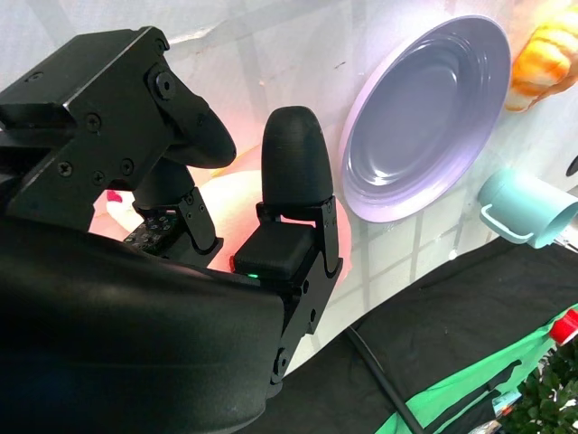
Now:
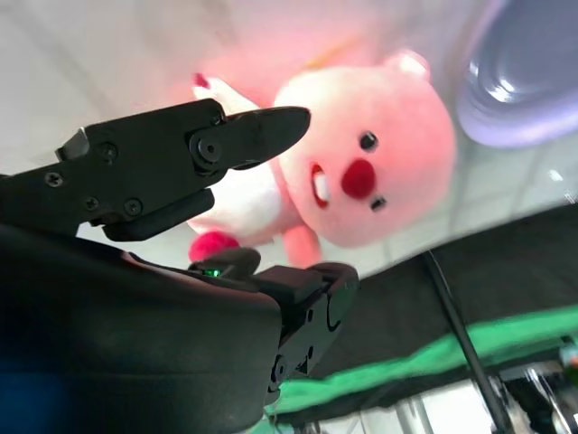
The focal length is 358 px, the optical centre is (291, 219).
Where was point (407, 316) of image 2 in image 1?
[348, 405]
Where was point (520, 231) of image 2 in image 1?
[425, 295]
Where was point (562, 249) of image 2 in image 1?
[461, 303]
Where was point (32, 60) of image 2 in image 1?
out of view
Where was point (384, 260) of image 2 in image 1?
[313, 348]
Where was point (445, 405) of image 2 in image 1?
out of view
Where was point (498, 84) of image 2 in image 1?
[371, 172]
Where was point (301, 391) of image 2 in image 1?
out of view
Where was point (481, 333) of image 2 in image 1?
[420, 402]
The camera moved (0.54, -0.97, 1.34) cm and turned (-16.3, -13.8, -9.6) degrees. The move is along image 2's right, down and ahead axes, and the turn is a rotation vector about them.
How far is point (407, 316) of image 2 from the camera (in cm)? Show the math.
Same point in image 1: (348, 405)
Lens distortion: small
Without the rotation = (348, 405) rotated by (16.3, 13.8, 9.6) degrees = (408, 310)
Disparity in y = 310 - 316 = -6 px, too small to triangulate
Depth by eye ≈ 80.9 cm
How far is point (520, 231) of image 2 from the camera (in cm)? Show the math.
Same point in image 1: (425, 295)
Lens distortion: small
Without the rotation = (425, 295) rotated by (16.3, 13.8, 9.6) degrees = (521, 226)
Disparity in y = 226 - 231 = -5 px, too small to triangulate
Depth by eye ≈ 81.5 cm
